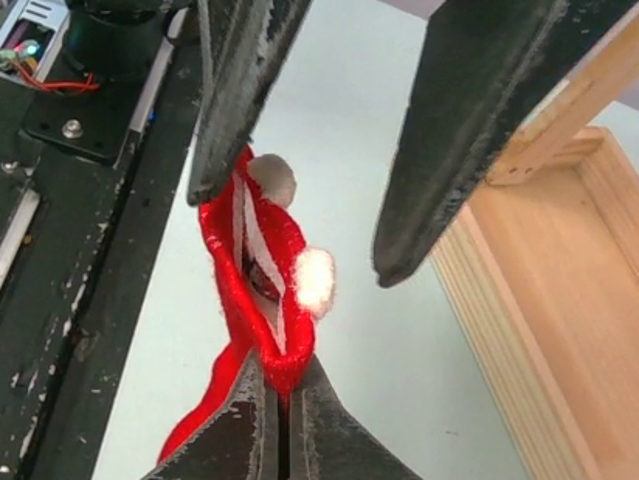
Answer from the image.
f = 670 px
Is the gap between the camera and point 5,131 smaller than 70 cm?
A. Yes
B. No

A

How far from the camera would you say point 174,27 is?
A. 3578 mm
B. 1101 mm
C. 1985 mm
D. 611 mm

D

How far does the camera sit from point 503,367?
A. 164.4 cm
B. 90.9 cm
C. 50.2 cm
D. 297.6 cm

C

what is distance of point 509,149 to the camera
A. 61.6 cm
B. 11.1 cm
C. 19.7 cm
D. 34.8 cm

A

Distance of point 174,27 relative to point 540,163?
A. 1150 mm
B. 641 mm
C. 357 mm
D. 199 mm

C

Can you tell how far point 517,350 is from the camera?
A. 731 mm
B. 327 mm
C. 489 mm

C

